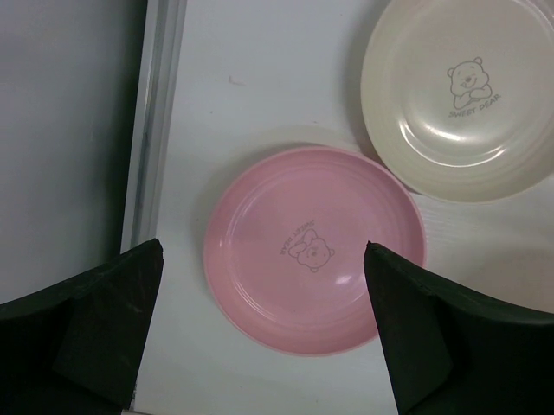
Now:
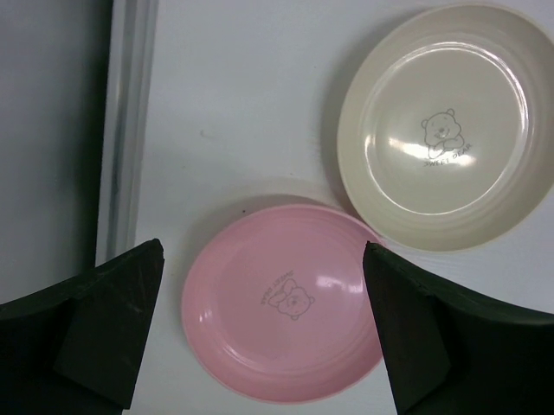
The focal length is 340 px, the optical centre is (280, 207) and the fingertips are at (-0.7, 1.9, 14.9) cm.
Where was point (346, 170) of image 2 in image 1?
[370, 119]
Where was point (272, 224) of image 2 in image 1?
[294, 169]
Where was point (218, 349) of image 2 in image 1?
[239, 299]
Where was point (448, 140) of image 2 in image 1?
[475, 90]
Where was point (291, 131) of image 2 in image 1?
[315, 79]
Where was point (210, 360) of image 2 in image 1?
[230, 309]
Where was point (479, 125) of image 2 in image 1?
[508, 74]
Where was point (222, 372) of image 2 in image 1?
[242, 321]
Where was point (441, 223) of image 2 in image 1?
[468, 176]
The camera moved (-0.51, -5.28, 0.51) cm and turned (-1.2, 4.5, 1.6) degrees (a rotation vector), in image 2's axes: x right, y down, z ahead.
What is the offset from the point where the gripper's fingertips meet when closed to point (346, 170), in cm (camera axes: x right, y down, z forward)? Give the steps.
Match in image 1: (370, 119)
Lens distortion: small
Corrected for the turn = (370, 119) rotated by (1.2, -4.5, -1.6) degrees = (340, 111)
Parallax in y = 111 - 170 = -59 px
Pixels from centre = 111 - 207 = -96 px
Depth = (focal length × move down - pixels from centre × move ahead) / parallax = (340 × (-5.28) - (-96) × 0.51) / (-59) = (-1795.2 - (-48.96)) / (-59) = -1746.24 / (-59) = 29.6 cm
Right of the camera = (x - centre x) × depth / focal length = (346 - 280) × 29.6 / 340 = 5.7 cm
Down from the camera = (y - centre y) × depth / focal length = (170 - 207) × 29.6 / 340 = -3.2 cm
From the fingertips = (right, down, depth) - fingertips = (5.7, -3.2, 29.6) - (-0.7, 1.9, 14.9) = (6.4, -5.1, 14.7) cm
Between the fingers? no
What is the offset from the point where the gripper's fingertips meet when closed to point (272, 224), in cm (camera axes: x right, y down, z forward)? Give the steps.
Match in image 1: (294, 169)
Lens distortion: small
Corrected for the turn = (294, 169) rotated by (1.2, -4.5, -1.6) degrees = (266, 162)
Parallax in y = 162 - 224 = -62 px
Pixels from centre = 162 - 207 = -45 px
Depth = (focal length × move down - pixels from centre × move ahead) / parallax = (340 × (-5.28) - (-45) × 0.51) / (-62) = (-1795.2 - (-22.95)) / (-62) = -1772.25 / (-62) = 28.6 cm
Right of the camera = (x - centre x) × depth / focal length = (272 - 280) × 28.6 / 340 = -0.7 cm
Down from the camera = (y - centre y) × depth / focal length = (224 - 207) × 28.6 / 340 = 1.4 cm
From the fingertips = (right, down, depth) - fingertips = (-0.7, 1.4, 28.6) - (-0.7, 1.9, 14.9) = (0.0, -0.5, 13.7) cm
Between the fingers? no
